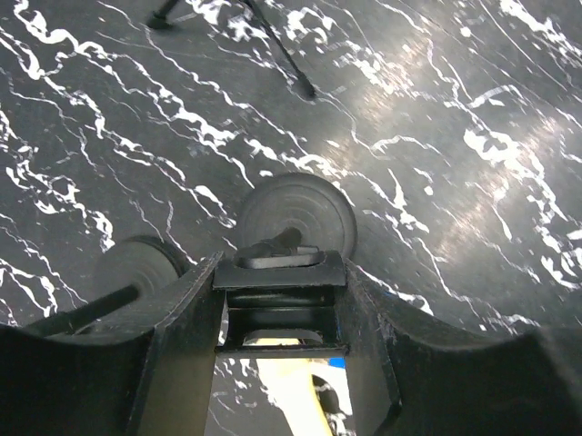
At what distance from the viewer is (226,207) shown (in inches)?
14.01

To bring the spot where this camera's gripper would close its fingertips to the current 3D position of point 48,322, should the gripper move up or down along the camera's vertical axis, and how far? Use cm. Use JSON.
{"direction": "down", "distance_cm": 5.7}

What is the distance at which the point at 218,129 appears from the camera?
350mm

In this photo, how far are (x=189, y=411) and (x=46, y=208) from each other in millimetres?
400

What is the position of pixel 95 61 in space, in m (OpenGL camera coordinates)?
(-0.197, 0.167, -0.369)

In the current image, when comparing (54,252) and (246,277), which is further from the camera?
(54,252)

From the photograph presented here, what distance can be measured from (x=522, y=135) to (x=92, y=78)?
41.8cm

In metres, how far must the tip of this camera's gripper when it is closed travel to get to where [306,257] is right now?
0.018

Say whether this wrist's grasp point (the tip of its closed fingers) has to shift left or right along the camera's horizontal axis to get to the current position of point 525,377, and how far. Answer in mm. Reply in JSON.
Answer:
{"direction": "right", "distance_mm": 27}

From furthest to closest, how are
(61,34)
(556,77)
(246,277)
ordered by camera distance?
(61,34) → (556,77) → (246,277)

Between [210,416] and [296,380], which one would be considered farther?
[210,416]

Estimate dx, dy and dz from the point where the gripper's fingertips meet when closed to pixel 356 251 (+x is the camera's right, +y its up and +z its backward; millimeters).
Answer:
(70, -10, -185)

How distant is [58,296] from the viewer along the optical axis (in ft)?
1.335

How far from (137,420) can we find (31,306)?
0.450 metres

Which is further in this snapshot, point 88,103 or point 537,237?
point 88,103

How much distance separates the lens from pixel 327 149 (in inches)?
13.02

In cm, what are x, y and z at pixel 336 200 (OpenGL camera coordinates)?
(4.8, 1.9, -33.2)

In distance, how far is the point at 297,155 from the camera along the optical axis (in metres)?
0.337

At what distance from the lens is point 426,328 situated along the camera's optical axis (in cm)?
7.6

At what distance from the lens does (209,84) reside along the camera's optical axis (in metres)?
0.347

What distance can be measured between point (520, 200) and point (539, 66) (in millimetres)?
111

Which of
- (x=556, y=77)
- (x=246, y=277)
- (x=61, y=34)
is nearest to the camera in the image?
(x=246, y=277)

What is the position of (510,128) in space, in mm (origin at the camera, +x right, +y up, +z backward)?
(192, 78, -299)

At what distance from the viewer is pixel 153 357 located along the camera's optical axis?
0.064 m

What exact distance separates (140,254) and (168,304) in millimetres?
297

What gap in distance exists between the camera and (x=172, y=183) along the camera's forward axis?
0.365m
